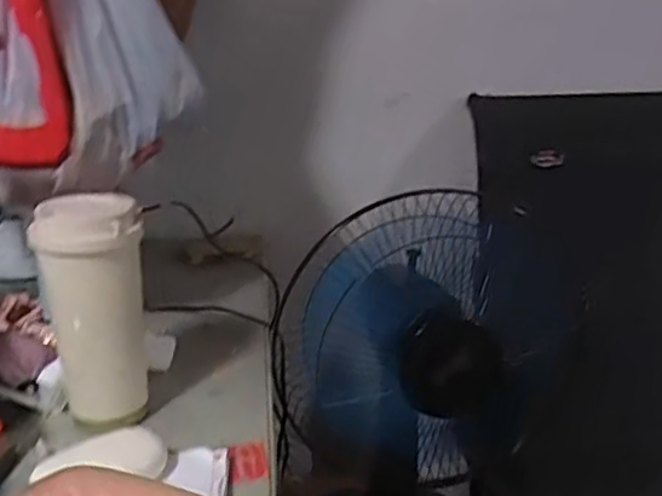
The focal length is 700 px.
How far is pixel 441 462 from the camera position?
31.22 inches

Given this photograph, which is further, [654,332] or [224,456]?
[654,332]

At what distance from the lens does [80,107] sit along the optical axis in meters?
0.613

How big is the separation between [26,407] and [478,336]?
427mm

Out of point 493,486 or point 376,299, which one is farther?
point 493,486

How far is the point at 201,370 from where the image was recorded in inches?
30.61

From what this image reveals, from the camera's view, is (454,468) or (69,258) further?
(454,468)

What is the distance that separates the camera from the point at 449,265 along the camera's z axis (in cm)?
71.8

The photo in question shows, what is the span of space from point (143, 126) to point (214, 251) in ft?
1.249

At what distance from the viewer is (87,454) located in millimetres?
523

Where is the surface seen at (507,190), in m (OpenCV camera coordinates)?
(0.292, -0.095, 1.173)

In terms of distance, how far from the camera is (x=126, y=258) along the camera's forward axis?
0.560 m

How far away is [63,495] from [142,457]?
34.7cm

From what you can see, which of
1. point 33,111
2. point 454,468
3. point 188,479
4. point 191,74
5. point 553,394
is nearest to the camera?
point 188,479

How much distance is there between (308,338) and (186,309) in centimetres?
15.5

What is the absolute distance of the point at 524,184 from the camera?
1.154m

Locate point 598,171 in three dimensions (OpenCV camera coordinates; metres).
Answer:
(0.418, -0.120, 1.111)

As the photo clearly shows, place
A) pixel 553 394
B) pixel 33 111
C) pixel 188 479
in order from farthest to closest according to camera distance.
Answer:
pixel 553 394
pixel 33 111
pixel 188 479

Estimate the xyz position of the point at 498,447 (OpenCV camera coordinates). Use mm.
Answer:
(262, 313, 1113)

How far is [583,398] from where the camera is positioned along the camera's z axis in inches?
42.98

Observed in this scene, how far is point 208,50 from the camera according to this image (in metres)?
1.411

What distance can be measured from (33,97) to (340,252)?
1.099 ft

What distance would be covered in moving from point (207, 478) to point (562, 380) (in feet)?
2.325
